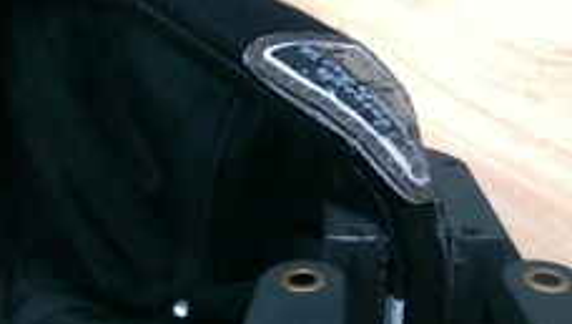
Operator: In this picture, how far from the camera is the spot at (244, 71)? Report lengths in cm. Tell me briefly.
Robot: Estimated at 8.3 centimetres.
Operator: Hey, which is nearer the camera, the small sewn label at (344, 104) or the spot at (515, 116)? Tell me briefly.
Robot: The small sewn label at (344, 104), I think.
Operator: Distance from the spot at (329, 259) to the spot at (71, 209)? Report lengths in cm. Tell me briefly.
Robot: Estimated: 13.6 centimetres.
